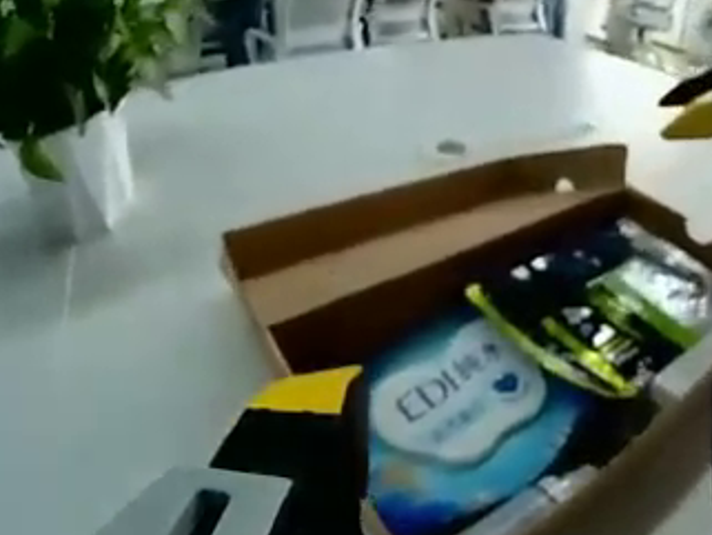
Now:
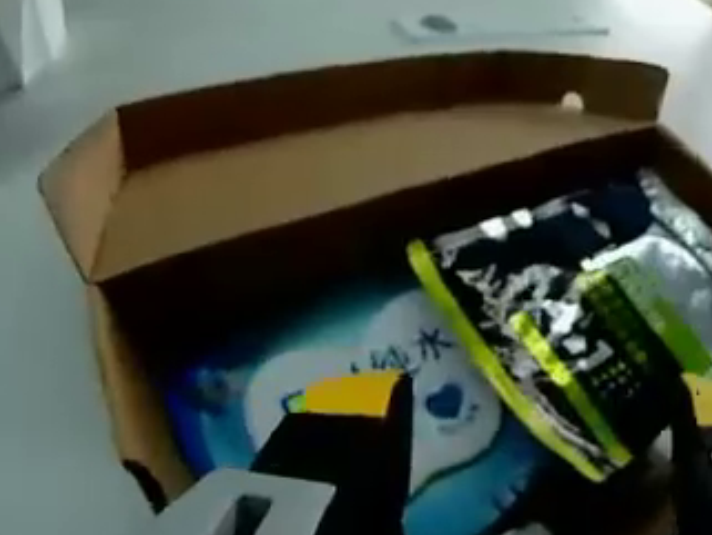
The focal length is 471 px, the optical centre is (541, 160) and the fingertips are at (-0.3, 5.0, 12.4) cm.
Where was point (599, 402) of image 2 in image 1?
[609, 362]
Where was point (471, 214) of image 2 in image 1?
[504, 266]
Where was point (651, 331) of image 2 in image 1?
[638, 317]
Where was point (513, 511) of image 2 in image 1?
[565, 448]
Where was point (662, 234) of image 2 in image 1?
[640, 258]
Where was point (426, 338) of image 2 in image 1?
[487, 346]
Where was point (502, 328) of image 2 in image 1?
[536, 329]
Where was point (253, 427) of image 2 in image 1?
[377, 423]
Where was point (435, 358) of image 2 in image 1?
[496, 357]
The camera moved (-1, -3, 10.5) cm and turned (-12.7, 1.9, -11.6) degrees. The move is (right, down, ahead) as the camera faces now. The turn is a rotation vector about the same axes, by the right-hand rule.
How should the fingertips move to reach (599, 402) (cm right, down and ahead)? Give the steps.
Same point in image 1: (609, 362)
Lens distortion: significant, but it mostly cancels in the depth
Corrected for the turn = (609, 362) rotated by (12.7, -1.9, 11.6) degrees = (560, 255)
Parallax in y = 255 − 402 = -147 px
Pixels from centre = 255 − 160 = 95 px
Depth = (focal length × move down − pixels from centre × move ahead) ÷ parallax = (471 × (-3) − 95 × 10.5) ÷ (-147) = (-1413 − 997.5) ÷ (-147) = -2410.5 ÷ (-147) = 16.4 cm
Right of the camera ≈ 2.2 cm
Down from the camera ≈ 9.4 cm
From the fingertips = (right, down, depth) − fingertips = (2.2, 9.4, 16.4) − (-0.3, 5.0, 12.4) = (2.5, 4.4, 4.0) cm
Is that point where the fingertips would close? no
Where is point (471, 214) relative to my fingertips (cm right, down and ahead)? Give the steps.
Same point in image 1: (504, 266)
Lens distortion: small
Corrected for the turn = (504, 266) rotated by (12.7, -1.9, 11.6) degrees = (480, 150)
Parallax in y = 150 − 214 = -64 px
Pixels from centre = 150 − 160 = -10 px
Depth = (focal length × move down − pixels from centre × move ahead) ÷ parallax = (471 × (-3) − (-10) × 10.5) ÷ (-64) = (-1413 − (-105)) ÷ (-64) = -1308 ÷ (-64) = 20.4 cm
Right of the camera = (x − centre x) × depth ÷ focal length = (471 − 541) × 20.4 ÷ 471 = -3.0 cm
Down from the camera = (y − centre y) × depth ÷ focal length = (214 − 160) × 20.4 ÷ 471 = 2.3 cm
From the fingertips = (right, down, depth) − fingertips = (-3.0, 2.3, 20.4) − (-0.3, 5.0, 12.4) = (-2.7, -2.7, 8.0) cm
Is that point where the fingertips would close? no
